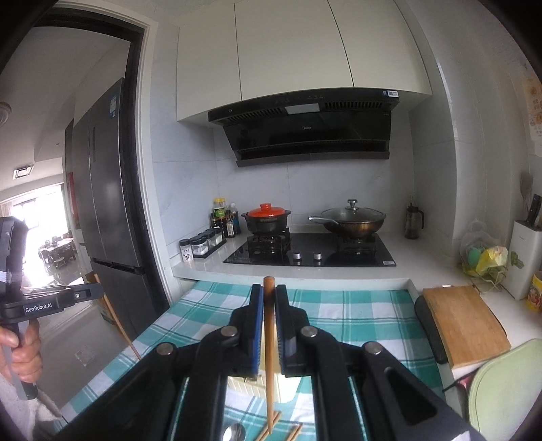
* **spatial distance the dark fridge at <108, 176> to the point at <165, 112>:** 18 inches.
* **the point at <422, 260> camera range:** 28 inches.
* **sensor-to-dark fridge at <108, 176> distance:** 33 inches.
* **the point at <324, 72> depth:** 26 inches.
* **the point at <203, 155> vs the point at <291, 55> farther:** The point at <203, 155>.
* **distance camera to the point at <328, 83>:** 26 inches.
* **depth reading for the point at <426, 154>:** 30 inches.
